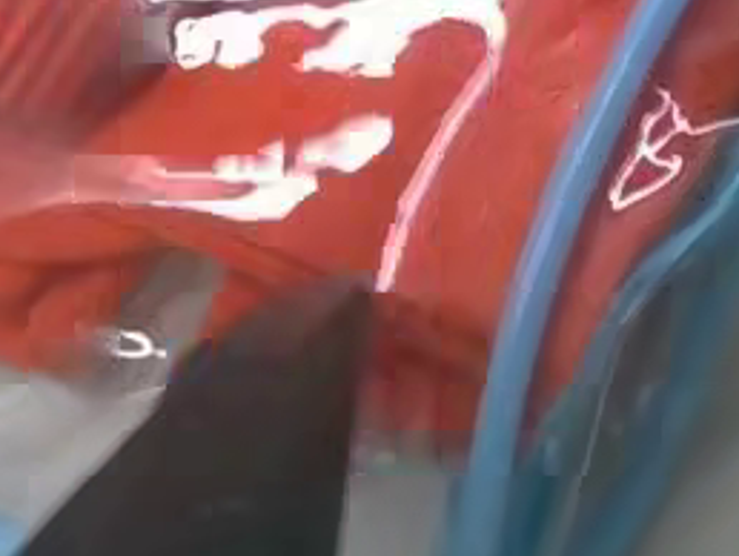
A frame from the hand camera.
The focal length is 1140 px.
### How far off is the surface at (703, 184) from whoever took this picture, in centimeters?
8.5 cm.

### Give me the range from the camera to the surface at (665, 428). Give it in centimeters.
9.6 cm.

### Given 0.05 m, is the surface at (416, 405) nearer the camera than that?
No.

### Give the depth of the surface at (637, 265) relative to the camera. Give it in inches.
3.4 in.

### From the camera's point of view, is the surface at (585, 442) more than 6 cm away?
Yes.

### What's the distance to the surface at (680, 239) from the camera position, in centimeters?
8.6 cm.

